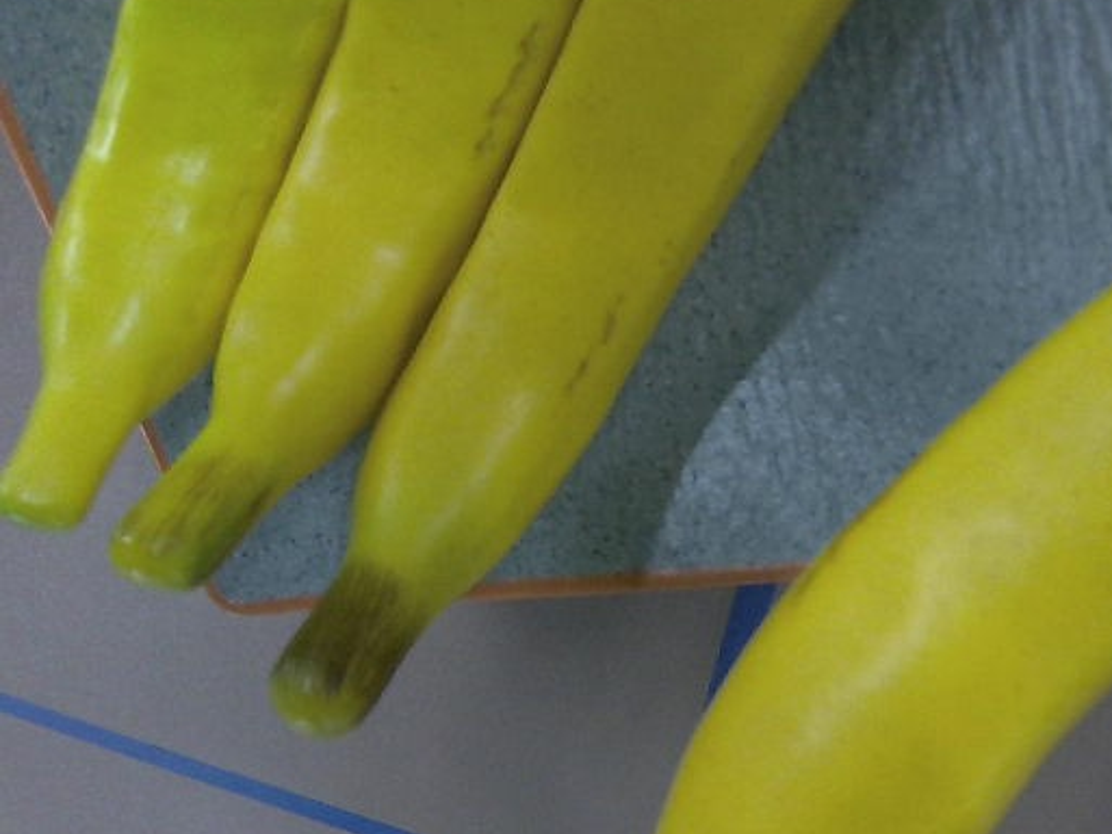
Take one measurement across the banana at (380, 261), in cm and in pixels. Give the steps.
True size ≈ 3.2 cm
Endpoints: (269, 213), (442, 288)
Apparent size = √((442 - 269)² + (288 - 213)²) = 189 px
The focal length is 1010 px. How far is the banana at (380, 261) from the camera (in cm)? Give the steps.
Distance = focal length × true size / apparent size = 1010 × 3.2 / 189 = 17.1 cm
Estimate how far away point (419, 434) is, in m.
0.172
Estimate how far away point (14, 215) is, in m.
0.277
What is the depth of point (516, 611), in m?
0.298
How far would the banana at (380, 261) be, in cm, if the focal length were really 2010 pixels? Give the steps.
Distance = focal length × true size / apparent size = 2010 × 3.2 / 189 = 34.0 cm
